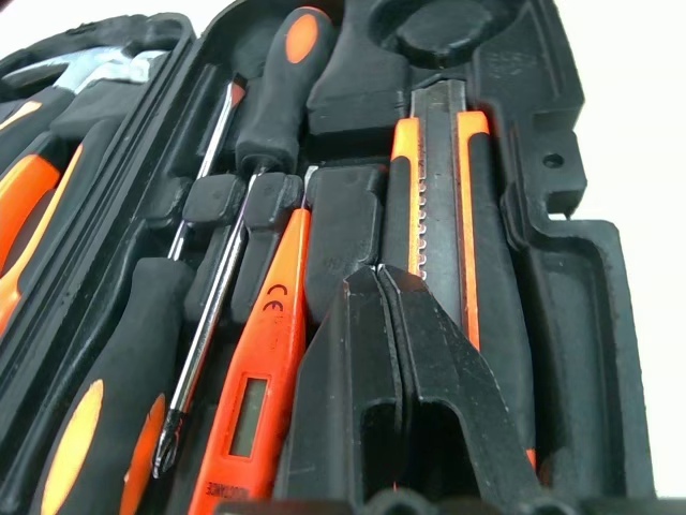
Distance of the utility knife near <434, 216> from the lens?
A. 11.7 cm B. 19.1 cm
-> A.
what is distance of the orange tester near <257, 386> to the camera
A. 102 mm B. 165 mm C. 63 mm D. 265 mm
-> A.
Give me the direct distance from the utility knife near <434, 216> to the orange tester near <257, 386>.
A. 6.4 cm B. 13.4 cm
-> A.
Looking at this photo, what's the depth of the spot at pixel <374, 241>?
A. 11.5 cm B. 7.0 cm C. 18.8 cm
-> A.
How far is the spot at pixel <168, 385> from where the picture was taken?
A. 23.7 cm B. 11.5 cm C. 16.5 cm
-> B.
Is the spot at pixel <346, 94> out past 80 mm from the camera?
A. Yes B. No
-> A.
